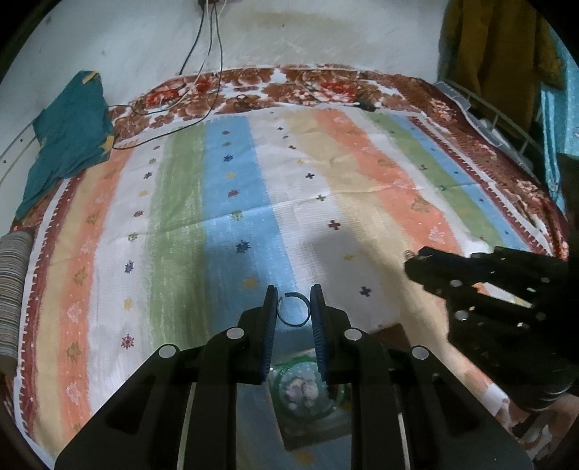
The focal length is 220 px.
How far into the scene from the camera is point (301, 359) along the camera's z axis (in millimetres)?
210

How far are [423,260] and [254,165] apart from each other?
0.37m

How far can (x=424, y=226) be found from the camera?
0.36m

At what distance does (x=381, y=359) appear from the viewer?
63mm

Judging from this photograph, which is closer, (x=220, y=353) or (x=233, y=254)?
(x=220, y=353)

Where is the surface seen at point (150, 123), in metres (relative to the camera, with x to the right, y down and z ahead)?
(-0.469, -0.379, 0.548)

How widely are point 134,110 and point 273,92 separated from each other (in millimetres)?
539

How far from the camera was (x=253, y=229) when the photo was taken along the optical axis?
0.33m

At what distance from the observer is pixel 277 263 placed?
301 mm

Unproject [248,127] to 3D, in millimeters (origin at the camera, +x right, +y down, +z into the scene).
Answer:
(-118, -293, 525)

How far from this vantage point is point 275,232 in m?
0.33

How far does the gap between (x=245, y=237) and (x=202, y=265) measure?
76mm

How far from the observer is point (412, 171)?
0.46 meters

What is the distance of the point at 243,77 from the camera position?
2.234ft

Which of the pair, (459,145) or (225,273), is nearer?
(225,273)

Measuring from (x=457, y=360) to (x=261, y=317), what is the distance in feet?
0.99

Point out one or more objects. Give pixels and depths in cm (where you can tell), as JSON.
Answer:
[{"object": "split ring", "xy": [293, 313]}, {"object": "striped bedspread", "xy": [326, 188], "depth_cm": 38.8}]

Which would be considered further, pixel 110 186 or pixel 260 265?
pixel 110 186
